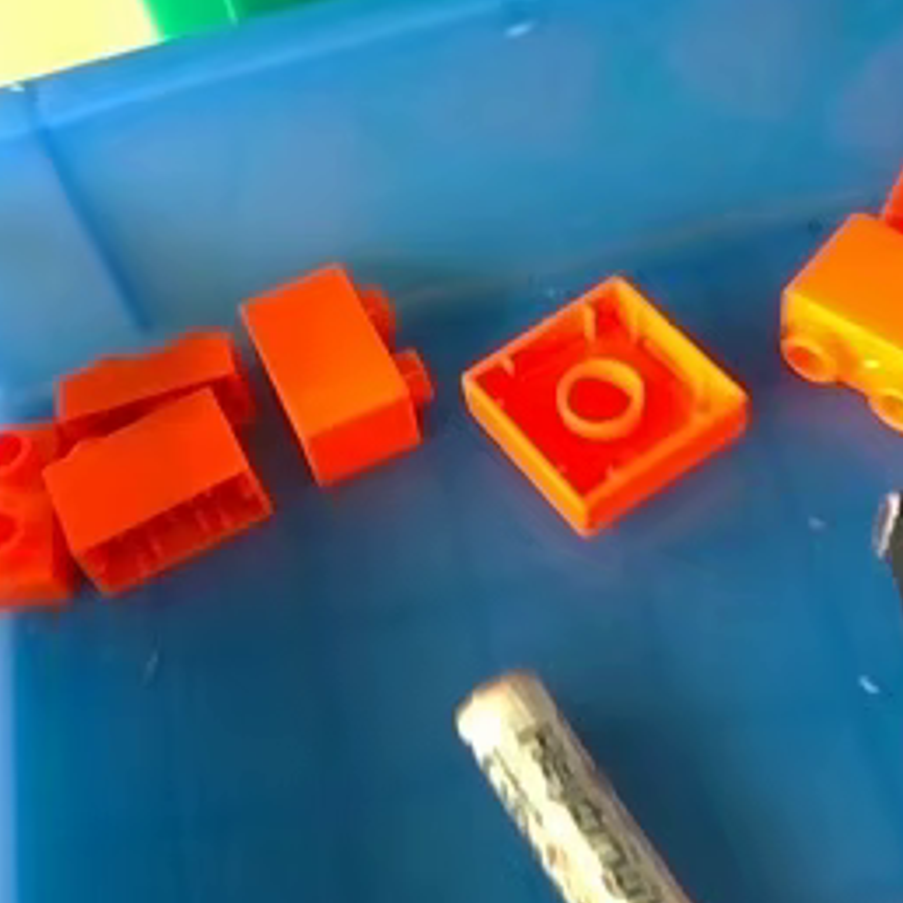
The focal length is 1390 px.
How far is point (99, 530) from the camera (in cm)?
21.1
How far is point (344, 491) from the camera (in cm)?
21.9
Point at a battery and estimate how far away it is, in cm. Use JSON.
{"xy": [593, 848], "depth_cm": 17.7}
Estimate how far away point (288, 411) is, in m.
0.212
